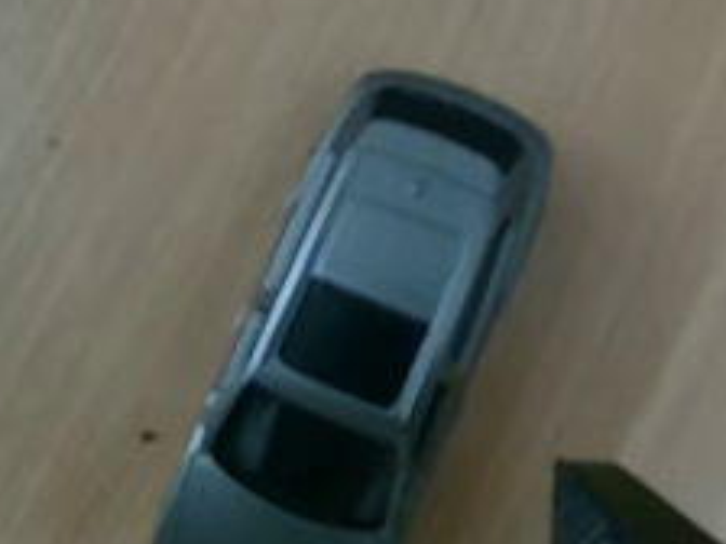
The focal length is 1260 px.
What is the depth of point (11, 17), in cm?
15.8
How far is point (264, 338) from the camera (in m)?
0.132
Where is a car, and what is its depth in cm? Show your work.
Location: (351, 367)
Endpoints: (238, 320), (459, 414)
Apparent span = √((459 - 238)² + (414 - 320)²) = 240 px
Real span ≈ 2.6 cm
Depth = focal length · real span / apparent span = 1260 · 2.6 / 240 = 13.7 cm
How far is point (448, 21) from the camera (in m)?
0.157
